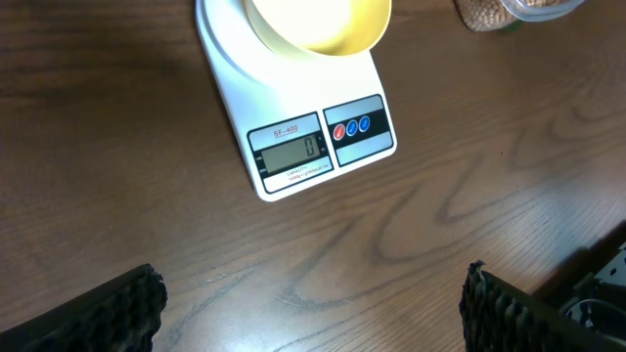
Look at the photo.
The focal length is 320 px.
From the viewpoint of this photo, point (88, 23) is 24.3 cm away.
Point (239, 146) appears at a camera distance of 26.2 cm.
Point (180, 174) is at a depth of 25.7 cm.
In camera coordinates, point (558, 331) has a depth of 6.3 cm.
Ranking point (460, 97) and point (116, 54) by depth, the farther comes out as point (460, 97).
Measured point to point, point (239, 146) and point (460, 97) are 27.9 cm apart.
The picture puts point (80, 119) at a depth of 23.5 cm.
